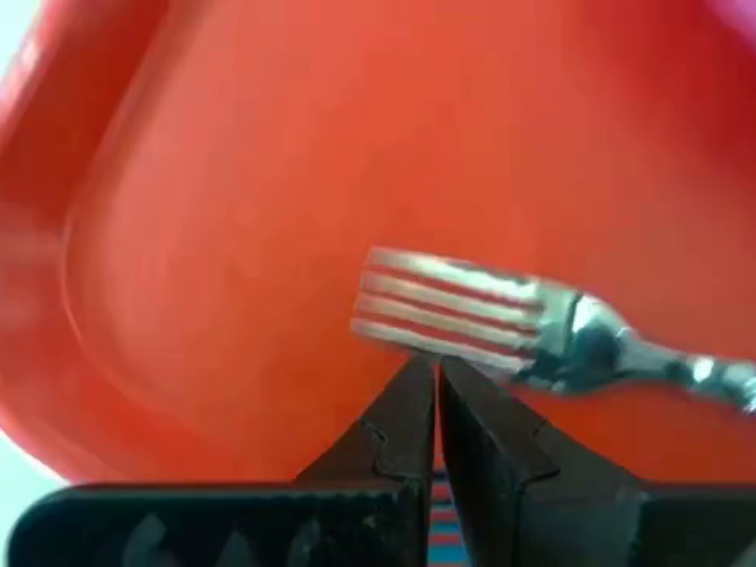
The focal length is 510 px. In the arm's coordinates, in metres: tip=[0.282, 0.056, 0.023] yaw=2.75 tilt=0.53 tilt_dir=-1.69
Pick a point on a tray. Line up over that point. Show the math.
Tray: at (224, 140)
Spot straight below the gripper: (446, 375)
Offset right in the image ≈ -0.070 m
Offset up in the image ≈ 0.076 m
Image right, in the arm's axes = (cos(yaw), sin(yaw)) = (cos(2.75), sin(2.75)) = (-0.924, 0.382)
Image up, in the arm's axes = (-sin(yaw), cos(yaw)) = (-0.382, -0.924)
Move = offset right * image right + offset up * image up = -0.070 * (-0.924, 0.382) + 0.076 * (-0.382, -0.924) = (0.036, -0.097) m
Goal = tip + move = (0.282, 0.056) + (0.036, -0.097) = (0.318, -0.041) m
Length of the move = sqrt(0.036^2 + (-0.097)^2) = 0.103 m
Lined up already (within 0.02 m)? 0.103 >= 0.02, so no
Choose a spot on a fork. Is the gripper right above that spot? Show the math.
Fork: at (529, 328)
Spot straight below the gripper: (446, 375)
Offset right in the image ≈ 0.024 m
Offset up in the image ≈ 0.013 m
Image right, in the arm's axes = (cos(yaw), sin(yaw)) = (cos(2.75), sin(2.75)) = (-0.924, 0.382)
Image up, in the arm's axes = (-sin(yaw), cos(yaw)) = (-0.382, -0.924)
Move = offset right * image right + offset up * image up = 0.024 * (-0.924, 0.382) + 0.013 * (-0.382, -0.924) = (-0.027, -0.003) m
Goal = tip + move = (0.282, 0.056) + (-0.027, -0.003) = (0.255, 0.053) m
Length of the move = sqrt((-0.027)^2 + (-0.003)^2) = 0.027 m
Lined up (within 0.02 m)? 0.027 >= 0.02, so no
